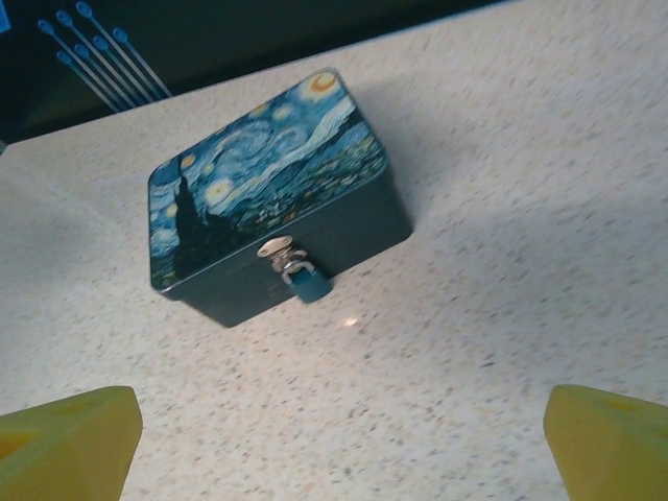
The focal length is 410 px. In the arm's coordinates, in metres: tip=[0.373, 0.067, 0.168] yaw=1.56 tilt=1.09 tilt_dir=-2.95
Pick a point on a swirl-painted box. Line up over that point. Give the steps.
Swirl-painted box: at (297, 169)
Going straight down, the gripper lands at: (450, 474)
Error right in the picture ~ -0.059 m
Error up in the picture ~ 0.171 m
Picture right, in the arm's axes = (cos(yaw), sin(yaw)) = (cos(1.56), sin(1.56)) = (0.011, 1.000)
Picture up, in the arm's axes = (-sin(yaw), cos(yaw)) = (-1.000, 0.011)
Move = error right * picture right + error up * picture up = -0.059 * (0.011, 1.000) + 0.171 * (-1.000, 0.011) = (-0.172, -0.057) m
Target = tip + move = (0.373, 0.067) + (-0.172, -0.057) = (0.201, 0.010) m
Length of the move = sqrt((-0.172)**2 + (-0.057)**2) = 0.181 m
Lined up to begin with (within 0.02 m)? 0.181 >= 0.02, so no
